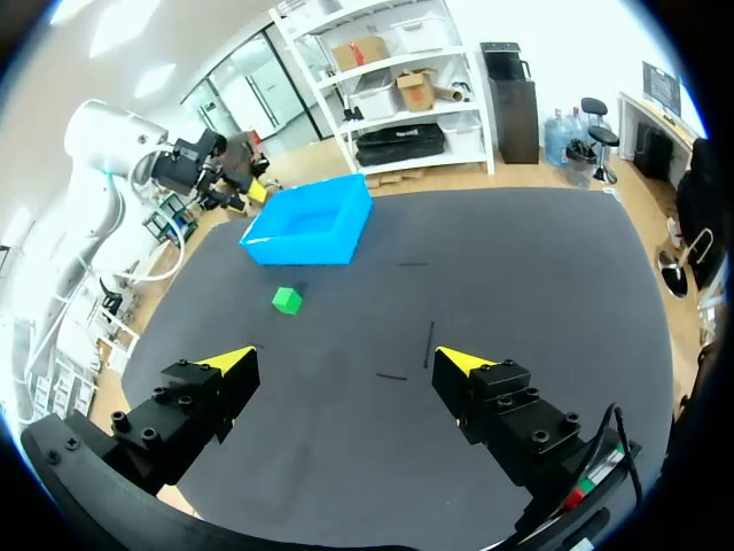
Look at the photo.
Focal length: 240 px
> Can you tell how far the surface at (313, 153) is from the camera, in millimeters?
3090
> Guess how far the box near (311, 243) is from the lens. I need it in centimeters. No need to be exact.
37
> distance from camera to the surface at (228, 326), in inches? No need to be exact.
16
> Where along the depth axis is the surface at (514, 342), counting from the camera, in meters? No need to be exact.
0.22
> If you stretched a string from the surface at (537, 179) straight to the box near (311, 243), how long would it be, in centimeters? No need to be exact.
173
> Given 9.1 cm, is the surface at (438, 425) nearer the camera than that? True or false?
false
